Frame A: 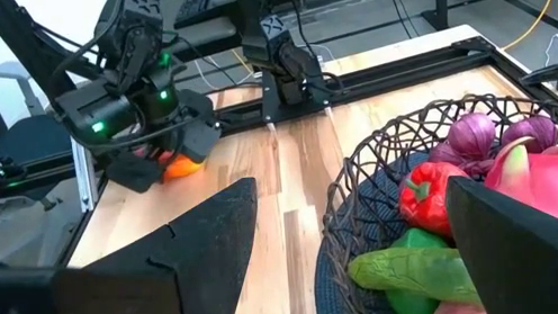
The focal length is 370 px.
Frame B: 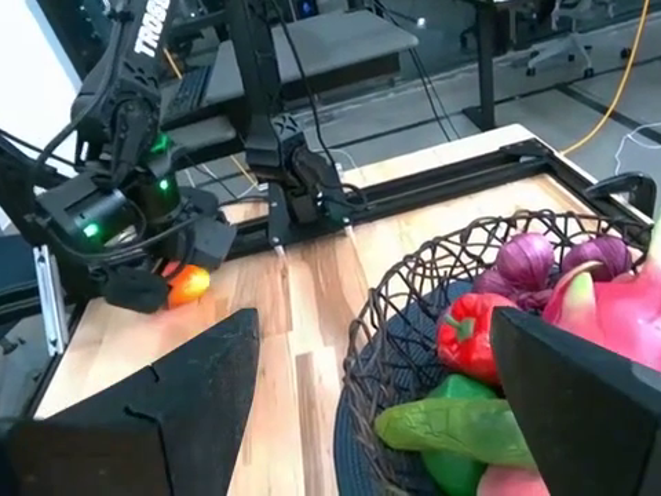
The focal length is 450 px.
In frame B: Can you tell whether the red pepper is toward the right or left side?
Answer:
right
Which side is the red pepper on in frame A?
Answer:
right
